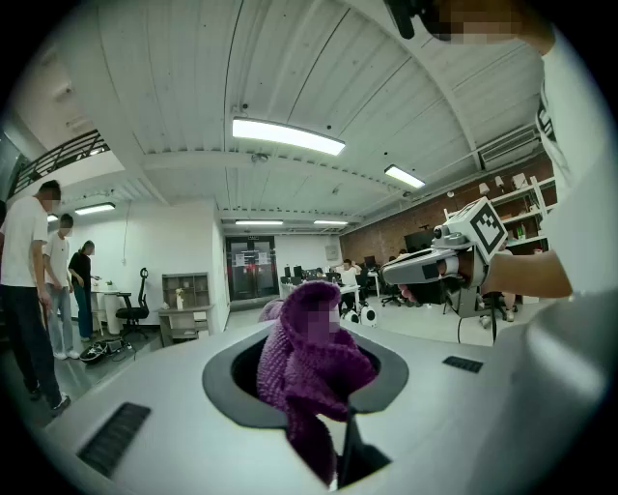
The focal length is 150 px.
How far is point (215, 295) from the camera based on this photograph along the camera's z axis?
2.39m

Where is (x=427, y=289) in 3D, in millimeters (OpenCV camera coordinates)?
(189, 66, 183)

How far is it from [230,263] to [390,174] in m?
4.98

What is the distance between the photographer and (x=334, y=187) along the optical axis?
3048mm

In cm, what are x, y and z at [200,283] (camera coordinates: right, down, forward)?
(-188.9, 64.9, 223.1)

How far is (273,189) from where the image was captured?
2.87 meters

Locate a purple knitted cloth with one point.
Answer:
(314, 358)

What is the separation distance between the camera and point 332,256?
17.038ft

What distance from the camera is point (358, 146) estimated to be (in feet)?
6.06

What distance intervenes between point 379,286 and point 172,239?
5.46 m

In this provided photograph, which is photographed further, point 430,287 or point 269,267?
point 269,267

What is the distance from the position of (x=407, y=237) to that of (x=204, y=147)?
464.1cm

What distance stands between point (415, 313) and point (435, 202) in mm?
2919

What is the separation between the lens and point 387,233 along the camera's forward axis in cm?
444.3

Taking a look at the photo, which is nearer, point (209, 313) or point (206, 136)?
point (206, 136)

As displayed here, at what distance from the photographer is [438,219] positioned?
9.761 ft

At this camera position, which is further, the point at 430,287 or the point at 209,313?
the point at 209,313

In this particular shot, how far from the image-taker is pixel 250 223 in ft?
11.03
